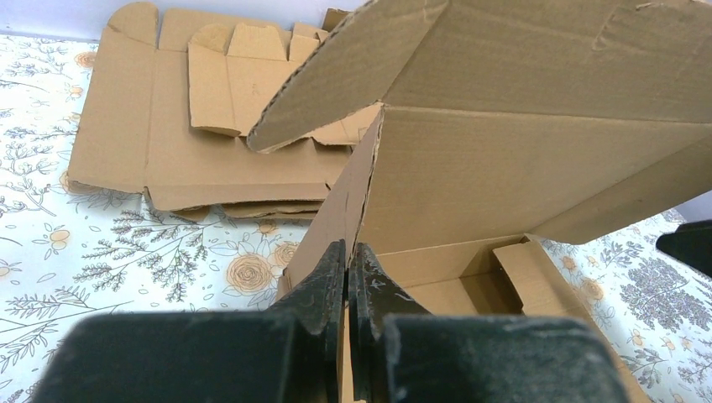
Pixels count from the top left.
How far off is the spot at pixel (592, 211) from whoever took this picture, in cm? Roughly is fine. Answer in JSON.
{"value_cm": 34}
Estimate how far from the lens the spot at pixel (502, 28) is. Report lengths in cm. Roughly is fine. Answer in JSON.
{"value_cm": 11}
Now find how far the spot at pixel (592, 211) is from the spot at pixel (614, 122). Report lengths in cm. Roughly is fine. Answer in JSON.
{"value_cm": 18}
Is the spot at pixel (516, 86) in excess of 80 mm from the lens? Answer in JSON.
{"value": true}
